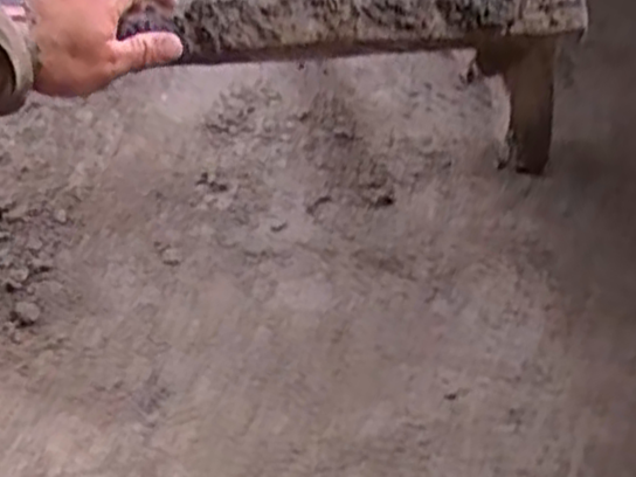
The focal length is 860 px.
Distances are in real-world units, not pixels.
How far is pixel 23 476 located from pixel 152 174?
1.106 ft

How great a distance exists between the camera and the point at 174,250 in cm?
81.2

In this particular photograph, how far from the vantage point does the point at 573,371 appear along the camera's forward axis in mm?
767

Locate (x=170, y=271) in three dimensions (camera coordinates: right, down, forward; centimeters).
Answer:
(-13.9, 3.1, 79.6)

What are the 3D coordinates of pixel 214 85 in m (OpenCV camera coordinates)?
(-0.116, -0.170, 0.963)

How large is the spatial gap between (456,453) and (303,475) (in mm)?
127

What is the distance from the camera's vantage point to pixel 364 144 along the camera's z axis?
3.027 feet

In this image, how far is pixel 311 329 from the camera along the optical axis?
769mm

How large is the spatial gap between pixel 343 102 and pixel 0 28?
48.4cm

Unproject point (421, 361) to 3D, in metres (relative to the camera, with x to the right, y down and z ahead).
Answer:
(0.091, 0.109, 0.756)

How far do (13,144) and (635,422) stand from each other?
2.149 feet

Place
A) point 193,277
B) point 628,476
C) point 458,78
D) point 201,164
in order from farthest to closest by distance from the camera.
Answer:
1. point 458,78
2. point 201,164
3. point 193,277
4. point 628,476

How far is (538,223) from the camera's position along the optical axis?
0.87 metres

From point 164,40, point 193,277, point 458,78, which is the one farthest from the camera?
point 458,78

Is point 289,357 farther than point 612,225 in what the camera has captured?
No

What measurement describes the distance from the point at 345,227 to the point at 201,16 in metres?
0.27

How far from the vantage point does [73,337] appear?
743mm

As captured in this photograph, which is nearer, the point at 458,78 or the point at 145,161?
the point at 145,161

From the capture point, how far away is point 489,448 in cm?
71.0

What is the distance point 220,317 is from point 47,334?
0.15m

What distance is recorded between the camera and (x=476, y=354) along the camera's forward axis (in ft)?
2.53

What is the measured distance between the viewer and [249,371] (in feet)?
2.40

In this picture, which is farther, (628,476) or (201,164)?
(201,164)
